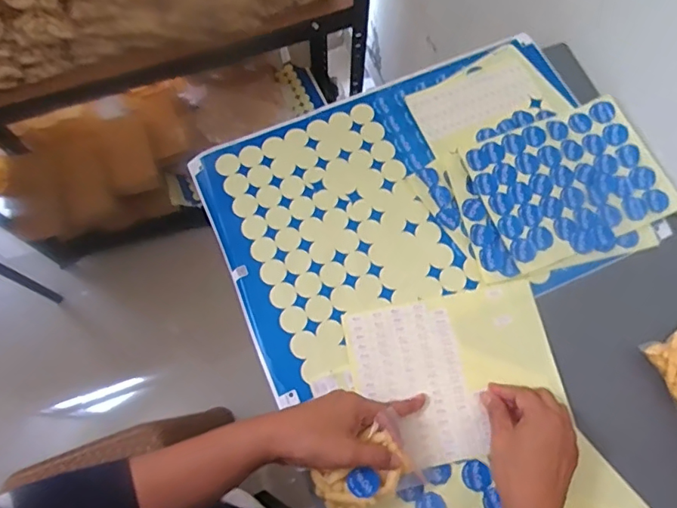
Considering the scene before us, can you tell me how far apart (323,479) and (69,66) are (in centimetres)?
81.8

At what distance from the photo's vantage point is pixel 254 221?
599 millimetres

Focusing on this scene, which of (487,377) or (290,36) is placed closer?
(487,377)

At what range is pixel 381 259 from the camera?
58.6cm

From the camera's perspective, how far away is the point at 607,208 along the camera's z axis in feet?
1.958

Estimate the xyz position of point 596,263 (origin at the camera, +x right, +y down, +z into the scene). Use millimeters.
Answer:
(288, 11, 580)

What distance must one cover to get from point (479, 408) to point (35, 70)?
2.841 ft

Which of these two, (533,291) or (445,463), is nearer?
(445,463)

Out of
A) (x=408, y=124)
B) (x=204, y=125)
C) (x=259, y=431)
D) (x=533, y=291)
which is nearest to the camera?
(x=259, y=431)

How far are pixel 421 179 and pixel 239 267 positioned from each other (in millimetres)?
237

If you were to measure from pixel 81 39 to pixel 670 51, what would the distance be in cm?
86.5

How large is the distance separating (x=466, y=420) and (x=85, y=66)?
2.781 ft

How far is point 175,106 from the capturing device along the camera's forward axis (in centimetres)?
145.6

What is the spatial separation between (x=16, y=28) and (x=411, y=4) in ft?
2.484

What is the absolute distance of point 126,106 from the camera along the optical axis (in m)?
1.365

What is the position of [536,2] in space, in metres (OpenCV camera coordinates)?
(0.296, -0.374, 0.775)

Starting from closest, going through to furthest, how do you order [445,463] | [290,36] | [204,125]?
[445,463] → [290,36] → [204,125]

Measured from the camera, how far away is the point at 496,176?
0.604m

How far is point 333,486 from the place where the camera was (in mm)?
474

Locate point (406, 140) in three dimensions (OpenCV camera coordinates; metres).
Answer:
(0.083, -0.138, 0.637)

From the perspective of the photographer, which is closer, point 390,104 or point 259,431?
point 259,431

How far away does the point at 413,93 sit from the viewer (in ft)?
2.159

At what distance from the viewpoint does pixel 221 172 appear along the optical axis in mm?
621
